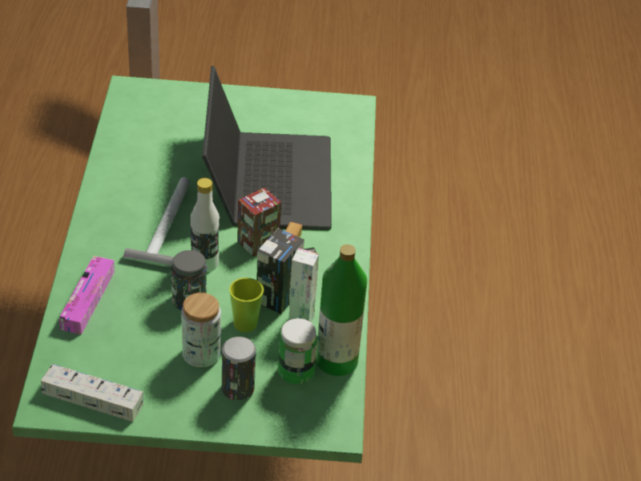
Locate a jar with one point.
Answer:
(297, 351)

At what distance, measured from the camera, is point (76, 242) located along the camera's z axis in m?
2.981

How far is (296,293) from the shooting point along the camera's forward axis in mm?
2772

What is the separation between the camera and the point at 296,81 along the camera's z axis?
4828 mm

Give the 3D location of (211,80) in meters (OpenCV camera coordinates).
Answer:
(-0.252, -0.369, 3.108)

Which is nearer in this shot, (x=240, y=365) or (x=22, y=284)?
(x=240, y=365)

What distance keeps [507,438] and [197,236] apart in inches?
49.10

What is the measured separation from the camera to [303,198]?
311.6 centimetres

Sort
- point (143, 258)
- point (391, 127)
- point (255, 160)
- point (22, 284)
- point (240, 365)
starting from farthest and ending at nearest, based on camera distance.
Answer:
point (391, 127) > point (22, 284) > point (255, 160) > point (143, 258) > point (240, 365)

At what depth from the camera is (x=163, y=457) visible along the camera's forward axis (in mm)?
3564

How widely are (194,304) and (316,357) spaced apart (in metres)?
0.281

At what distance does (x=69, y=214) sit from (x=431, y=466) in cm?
143.8

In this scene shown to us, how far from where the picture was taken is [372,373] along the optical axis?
3.824 metres

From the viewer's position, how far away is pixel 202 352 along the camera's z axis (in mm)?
2695

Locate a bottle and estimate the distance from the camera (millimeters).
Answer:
(205, 225), 2841 millimeters

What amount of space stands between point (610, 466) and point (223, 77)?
202.8 centimetres

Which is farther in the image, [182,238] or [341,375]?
[182,238]

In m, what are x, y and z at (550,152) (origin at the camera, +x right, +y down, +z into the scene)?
(0.788, -0.300, 4.610)

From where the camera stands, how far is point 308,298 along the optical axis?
2.768 meters
